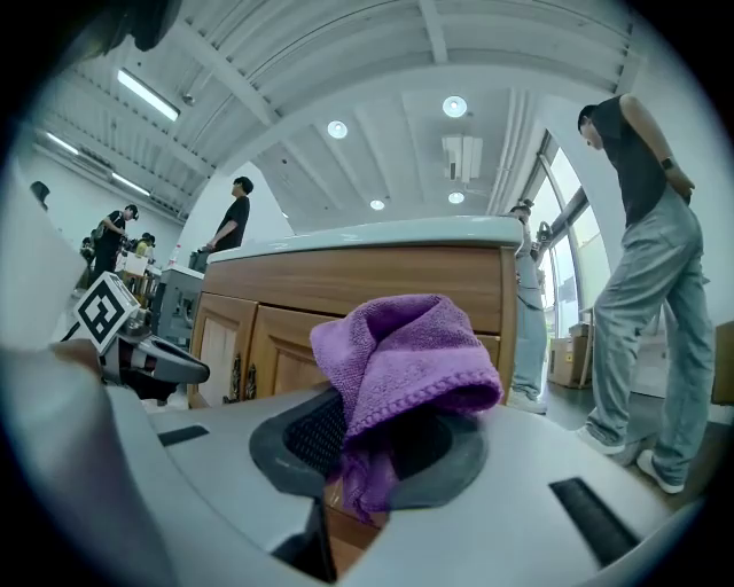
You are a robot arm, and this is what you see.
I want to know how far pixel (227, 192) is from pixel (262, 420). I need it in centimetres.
About 408.7 cm.
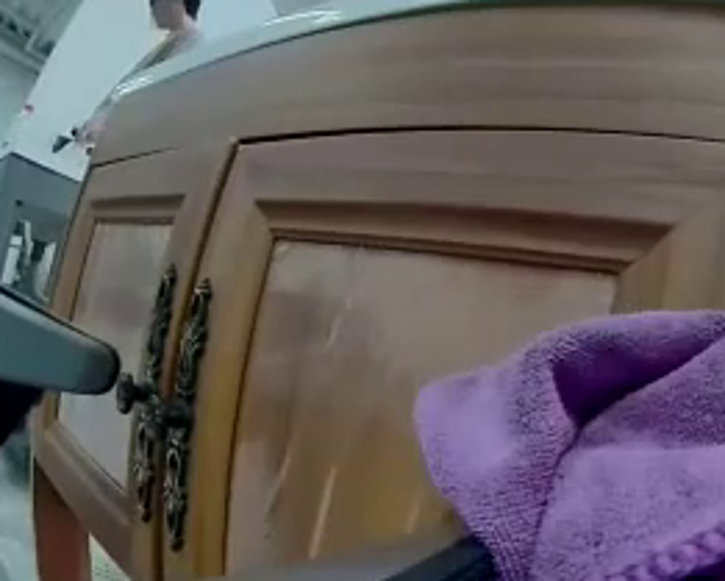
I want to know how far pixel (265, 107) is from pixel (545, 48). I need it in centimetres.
About 16.7 cm.
